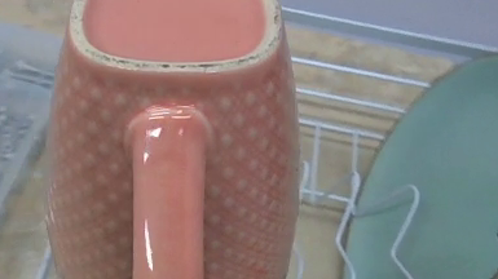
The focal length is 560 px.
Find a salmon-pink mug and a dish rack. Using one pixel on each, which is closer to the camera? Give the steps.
Salmon-pink mug: at (173, 115), depth ~ 11.8 cm
Dish rack: at (344, 118), depth ~ 46.6 cm
Comparison: 11.8 < 46.6
Answer: salmon-pink mug
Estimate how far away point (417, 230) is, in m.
0.335
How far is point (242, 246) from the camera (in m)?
0.139
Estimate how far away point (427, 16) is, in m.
0.493
